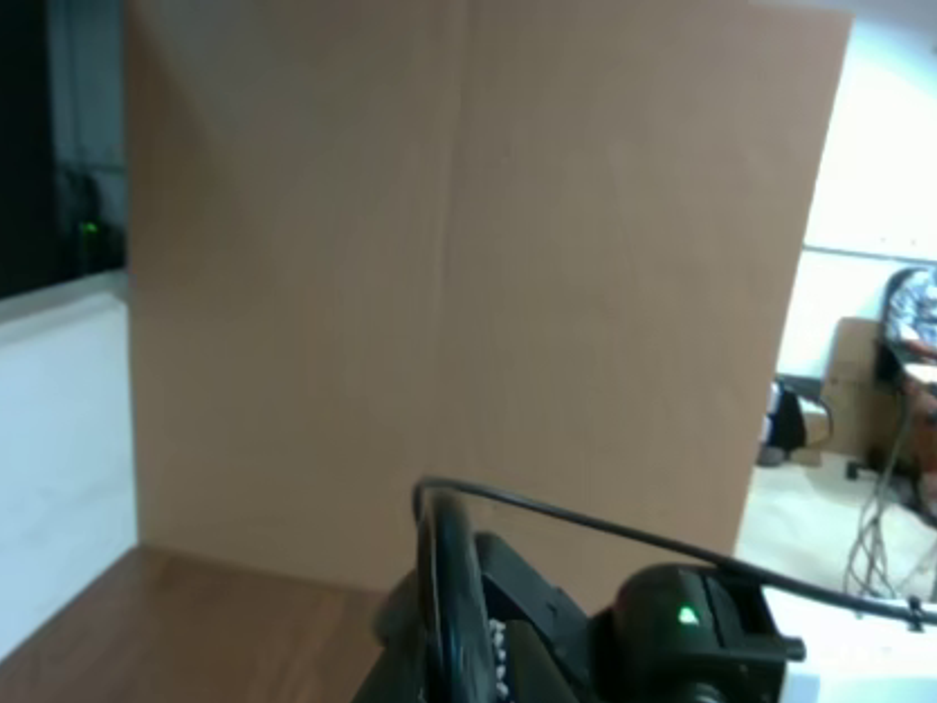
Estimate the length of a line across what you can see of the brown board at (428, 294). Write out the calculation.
True size ≈ 81.4 cm
Edge pixels: (133, 294), (787, 294)
Size in pixels = 787 - 133 = 654 px
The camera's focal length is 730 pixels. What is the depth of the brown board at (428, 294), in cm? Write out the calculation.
Depth = focal length × true size / size in pixels = 730 × 81.4 / 654 = 90.9 cm
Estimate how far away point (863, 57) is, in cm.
327.4
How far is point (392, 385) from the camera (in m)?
0.94
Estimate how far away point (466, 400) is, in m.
0.93
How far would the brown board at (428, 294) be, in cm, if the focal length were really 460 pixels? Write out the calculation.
Depth = focal length × true size / size in pixels = 460 × 81.4 / 654 = 57.3 cm
